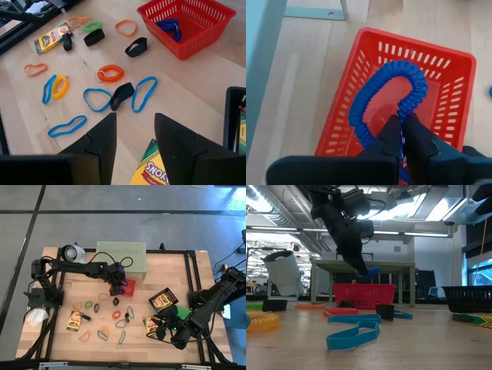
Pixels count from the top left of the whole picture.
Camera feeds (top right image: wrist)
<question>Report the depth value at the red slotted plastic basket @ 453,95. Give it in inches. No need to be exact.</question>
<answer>It's about 6 inches away.</answer>
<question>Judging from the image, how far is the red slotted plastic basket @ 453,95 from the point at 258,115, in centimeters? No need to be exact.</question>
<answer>Straight line: 16 centimeters.</answer>
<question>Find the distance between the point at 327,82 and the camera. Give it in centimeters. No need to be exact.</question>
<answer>Approximately 21 centimeters.</answer>
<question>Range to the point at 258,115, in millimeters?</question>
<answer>That's 73 millimeters.</answer>
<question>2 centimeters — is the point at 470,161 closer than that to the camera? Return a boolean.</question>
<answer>False</answer>
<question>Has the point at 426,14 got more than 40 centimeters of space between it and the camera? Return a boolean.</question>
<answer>False</answer>
